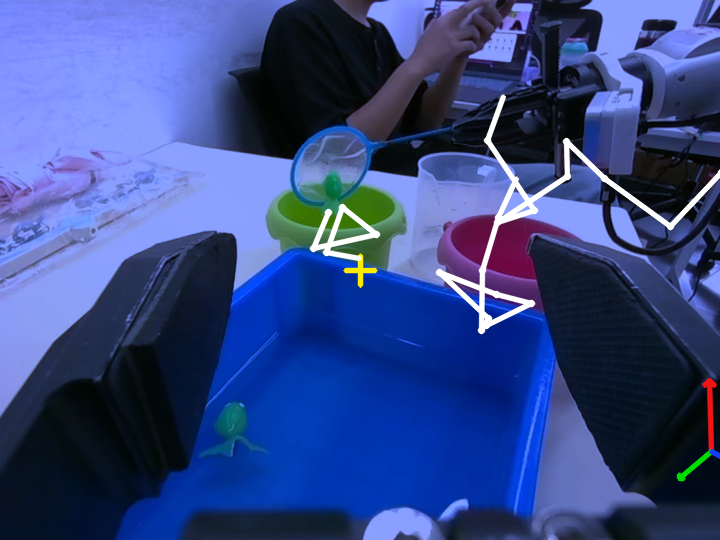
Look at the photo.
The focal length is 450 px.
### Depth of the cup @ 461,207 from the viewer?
339mm.

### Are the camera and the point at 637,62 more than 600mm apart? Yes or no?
No.

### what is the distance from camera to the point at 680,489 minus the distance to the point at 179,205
-527mm.

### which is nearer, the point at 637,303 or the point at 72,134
The point at 637,303.

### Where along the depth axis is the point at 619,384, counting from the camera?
66mm.

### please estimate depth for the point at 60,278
421mm.

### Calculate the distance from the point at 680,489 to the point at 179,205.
605mm.

